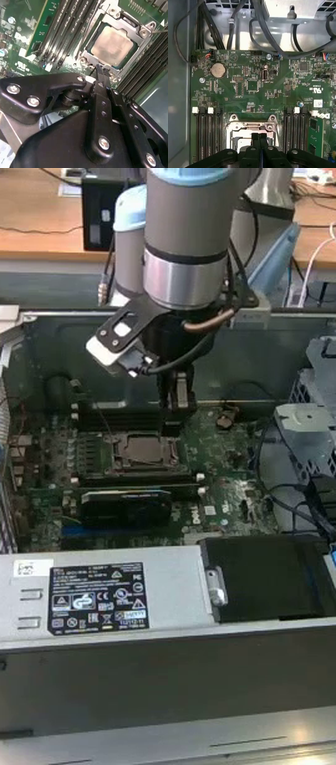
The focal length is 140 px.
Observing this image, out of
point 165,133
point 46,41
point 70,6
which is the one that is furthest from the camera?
point 46,41

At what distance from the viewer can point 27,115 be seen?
6.6 cm

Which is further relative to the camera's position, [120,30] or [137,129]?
[120,30]

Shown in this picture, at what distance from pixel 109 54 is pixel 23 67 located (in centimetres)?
12.2

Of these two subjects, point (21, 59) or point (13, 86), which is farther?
point (21, 59)

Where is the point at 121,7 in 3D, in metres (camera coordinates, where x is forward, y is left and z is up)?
(0.155, -0.042, 0.088)

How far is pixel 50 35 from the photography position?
6.79 inches

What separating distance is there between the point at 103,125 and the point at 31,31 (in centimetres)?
15.5

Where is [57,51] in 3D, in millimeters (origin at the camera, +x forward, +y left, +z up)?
(183, 35, 42)

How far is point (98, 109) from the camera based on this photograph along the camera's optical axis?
0.272 ft

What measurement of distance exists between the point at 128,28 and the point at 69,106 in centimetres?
11.7

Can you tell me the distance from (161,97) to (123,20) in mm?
113

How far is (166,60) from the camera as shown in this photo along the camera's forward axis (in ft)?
0.599

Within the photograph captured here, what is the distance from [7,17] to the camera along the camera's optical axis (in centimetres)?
16.8

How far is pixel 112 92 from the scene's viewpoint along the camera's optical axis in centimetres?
12.4

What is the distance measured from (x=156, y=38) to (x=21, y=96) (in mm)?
171

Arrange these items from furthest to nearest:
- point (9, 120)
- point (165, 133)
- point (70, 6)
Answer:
point (70, 6)
point (165, 133)
point (9, 120)

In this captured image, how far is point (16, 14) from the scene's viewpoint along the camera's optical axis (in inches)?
6.53

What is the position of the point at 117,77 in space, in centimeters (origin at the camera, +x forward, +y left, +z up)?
(19.7, -4.8, 1.0)

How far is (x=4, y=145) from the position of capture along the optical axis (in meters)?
0.220

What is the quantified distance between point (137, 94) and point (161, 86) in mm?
36

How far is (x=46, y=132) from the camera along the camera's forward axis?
2.44 inches

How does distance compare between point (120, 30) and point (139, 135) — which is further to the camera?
point (120, 30)
